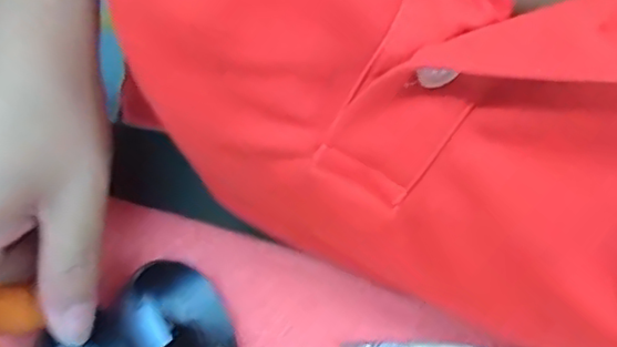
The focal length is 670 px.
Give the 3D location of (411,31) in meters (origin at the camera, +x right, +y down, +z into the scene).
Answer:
(0.027, -0.037, 0.175)

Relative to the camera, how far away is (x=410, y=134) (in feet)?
0.618

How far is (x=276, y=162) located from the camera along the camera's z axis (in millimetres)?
207

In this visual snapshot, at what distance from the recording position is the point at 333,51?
0.184 metres

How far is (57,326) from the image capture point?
263 mm

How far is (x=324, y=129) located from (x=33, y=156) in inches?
4.62

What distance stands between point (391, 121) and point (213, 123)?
0.185 ft

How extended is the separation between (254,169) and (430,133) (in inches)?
2.32

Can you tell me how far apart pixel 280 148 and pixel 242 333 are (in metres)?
0.115

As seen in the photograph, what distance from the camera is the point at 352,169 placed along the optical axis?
0.649 feet

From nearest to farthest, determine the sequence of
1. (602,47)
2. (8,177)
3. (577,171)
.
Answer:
(602,47) < (577,171) < (8,177)

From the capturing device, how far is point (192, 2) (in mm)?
189

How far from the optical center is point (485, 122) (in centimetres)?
18.1

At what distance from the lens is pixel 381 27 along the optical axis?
7.01 inches

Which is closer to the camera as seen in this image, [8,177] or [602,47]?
[602,47]

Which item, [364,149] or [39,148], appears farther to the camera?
[39,148]

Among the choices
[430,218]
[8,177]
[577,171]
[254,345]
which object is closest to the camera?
[577,171]

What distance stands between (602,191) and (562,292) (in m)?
0.033

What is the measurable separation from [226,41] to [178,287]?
0.129 m

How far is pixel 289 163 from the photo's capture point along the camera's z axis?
0.670 feet

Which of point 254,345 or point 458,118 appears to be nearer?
point 458,118

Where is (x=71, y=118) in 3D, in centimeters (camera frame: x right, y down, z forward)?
(-8.7, -2.0, 25.9)

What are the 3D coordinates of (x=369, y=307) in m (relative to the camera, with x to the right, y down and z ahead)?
(0.027, 0.058, 0.292)
